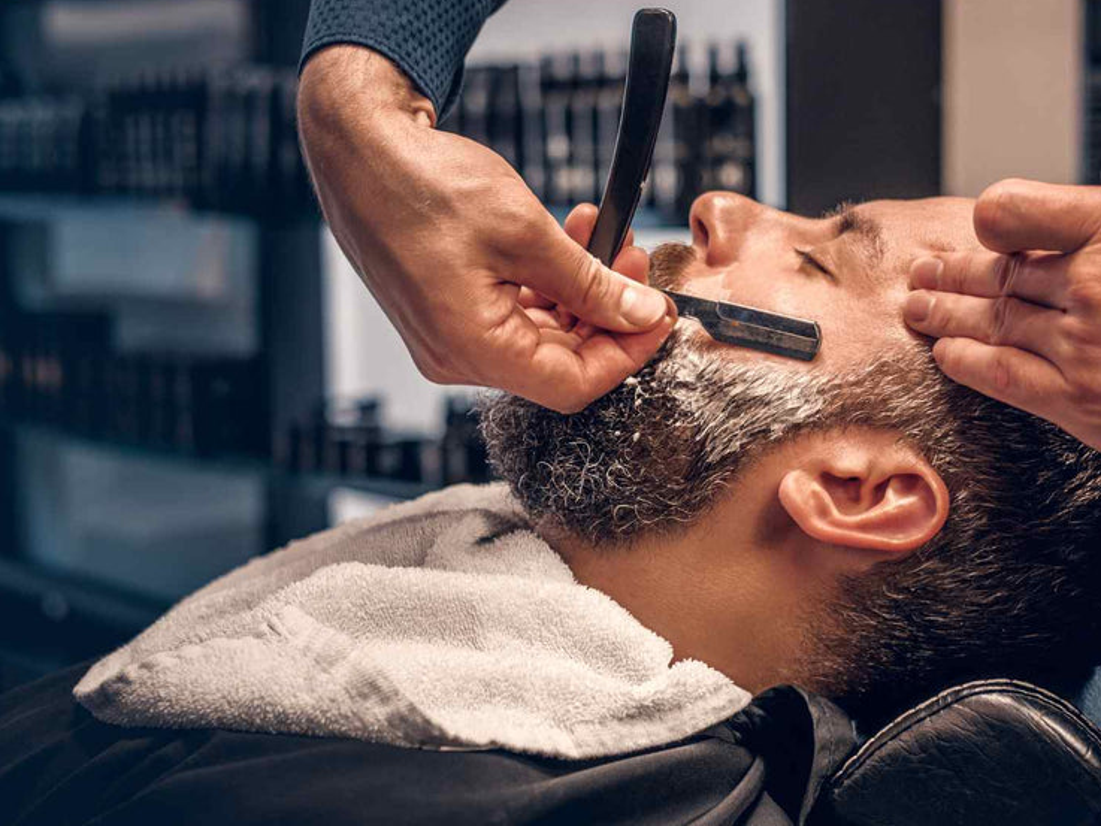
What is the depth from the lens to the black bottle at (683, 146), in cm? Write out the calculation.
Edges: (687, 47), (664, 221)
Actual size across the view ≈ 37.1 cm
Size in pixels = sqrt((687 - 664)^2 + (221 - 47)^2) = 176 px
Focal length ≈ 1260 px
Distance = focal length * actual size / size in pixels = 1260 * 37.1 / 176 = 265.6 cm
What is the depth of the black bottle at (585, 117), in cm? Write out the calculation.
Edges: (589, 50), (587, 201)
Actual size across the view ≈ 34.2 cm
Size in pixels = sqrt((589 - 587)^2 + (201 - 50)^2) = 151 px
Distance = focal length * actual size / size in pixels = 1260 * 34.2 / 151 = 285.4 cm
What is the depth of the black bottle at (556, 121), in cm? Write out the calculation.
Edges: (553, 54), (556, 205)
Actual size across the view ≈ 34.4 cm
Size in pixels = sqrt((556 - 553)^2 + (205 - 54)^2) = 151 px
Distance = focal length * actual size / size in pixels = 1260 * 34.4 / 151 = 287.0 cm
